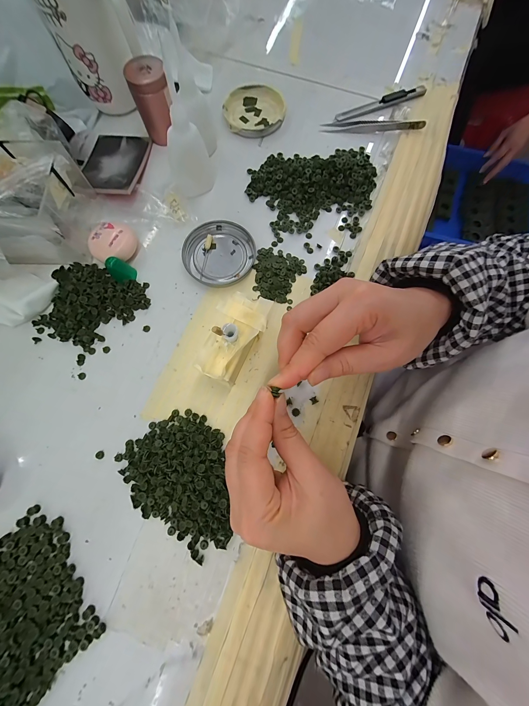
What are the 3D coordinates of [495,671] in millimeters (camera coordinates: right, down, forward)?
(124, 170, 137)

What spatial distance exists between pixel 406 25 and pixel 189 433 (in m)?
0.70

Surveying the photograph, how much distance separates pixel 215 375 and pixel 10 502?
21.9cm

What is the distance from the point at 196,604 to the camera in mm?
212

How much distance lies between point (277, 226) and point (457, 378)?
245mm

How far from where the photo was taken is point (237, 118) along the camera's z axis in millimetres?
335

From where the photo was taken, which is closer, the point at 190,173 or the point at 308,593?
the point at 308,593

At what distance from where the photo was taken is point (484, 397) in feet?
0.68

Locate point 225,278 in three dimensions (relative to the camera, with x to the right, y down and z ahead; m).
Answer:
(-0.043, -0.083, 0.283)

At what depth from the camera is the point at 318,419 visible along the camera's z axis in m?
0.25

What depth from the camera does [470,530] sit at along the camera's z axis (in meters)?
0.17

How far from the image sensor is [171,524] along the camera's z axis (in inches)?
8.80

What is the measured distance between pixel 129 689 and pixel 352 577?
207 mm

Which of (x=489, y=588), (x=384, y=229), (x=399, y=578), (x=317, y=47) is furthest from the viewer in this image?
(x=317, y=47)

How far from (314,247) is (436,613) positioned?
1.076 feet

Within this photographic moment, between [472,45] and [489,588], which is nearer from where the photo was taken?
[489,588]

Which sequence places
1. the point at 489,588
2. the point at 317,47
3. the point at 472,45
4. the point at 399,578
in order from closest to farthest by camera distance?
1. the point at 489,588
2. the point at 399,578
3. the point at 472,45
4. the point at 317,47

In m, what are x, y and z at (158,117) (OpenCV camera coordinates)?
(-0.126, -0.280, 0.304)

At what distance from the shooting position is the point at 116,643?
206mm

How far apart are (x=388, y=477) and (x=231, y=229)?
0.33 meters

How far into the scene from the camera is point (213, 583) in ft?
0.70

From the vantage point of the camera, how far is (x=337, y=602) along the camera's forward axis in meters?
0.15

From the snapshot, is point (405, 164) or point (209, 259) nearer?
point (209, 259)
